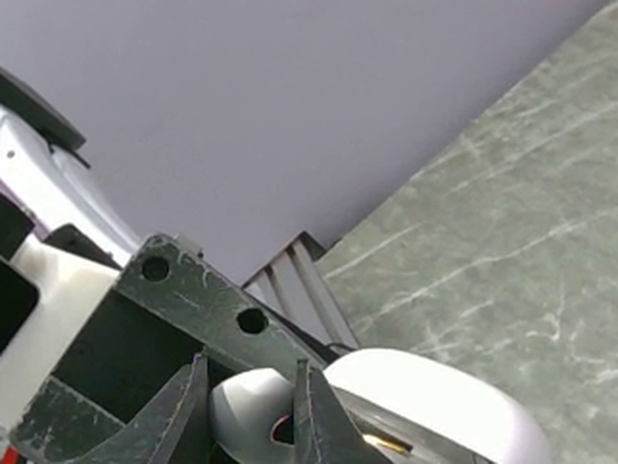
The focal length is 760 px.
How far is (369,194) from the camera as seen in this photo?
760mm

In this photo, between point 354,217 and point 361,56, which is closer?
point 361,56

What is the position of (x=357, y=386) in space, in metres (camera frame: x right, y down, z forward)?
(0.009, 0.030, 0.144)

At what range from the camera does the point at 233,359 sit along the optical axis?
199mm

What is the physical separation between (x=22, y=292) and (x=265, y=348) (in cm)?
7.9

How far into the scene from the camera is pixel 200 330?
20.3cm

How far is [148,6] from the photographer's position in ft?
2.066

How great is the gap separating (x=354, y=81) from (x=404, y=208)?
0.408ft

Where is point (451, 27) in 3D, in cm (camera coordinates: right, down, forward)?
(12.9, -18.4, 70.5)

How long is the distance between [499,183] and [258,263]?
26.2 cm

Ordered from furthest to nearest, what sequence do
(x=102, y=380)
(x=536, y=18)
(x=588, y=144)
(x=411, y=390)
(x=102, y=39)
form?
(x=536, y=18) → (x=102, y=39) → (x=588, y=144) → (x=102, y=380) → (x=411, y=390)

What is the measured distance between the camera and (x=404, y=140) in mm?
742

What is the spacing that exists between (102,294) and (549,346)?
0.347 meters

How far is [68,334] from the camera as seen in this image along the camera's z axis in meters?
0.225

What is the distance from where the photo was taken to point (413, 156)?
2.468 feet

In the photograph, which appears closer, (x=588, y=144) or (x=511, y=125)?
(x=588, y=144)

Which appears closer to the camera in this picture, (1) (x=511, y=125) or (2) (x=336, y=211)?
(1) (x=511, y=125)

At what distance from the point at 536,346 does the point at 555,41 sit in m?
0.357

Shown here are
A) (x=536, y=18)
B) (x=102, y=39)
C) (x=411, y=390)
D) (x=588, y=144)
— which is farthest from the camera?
(x=536, y=18)

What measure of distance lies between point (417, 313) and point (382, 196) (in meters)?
0.197

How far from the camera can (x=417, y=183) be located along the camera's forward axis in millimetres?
707

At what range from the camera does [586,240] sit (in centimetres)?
53.2

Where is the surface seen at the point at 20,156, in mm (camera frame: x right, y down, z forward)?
(-164, -43, 425)
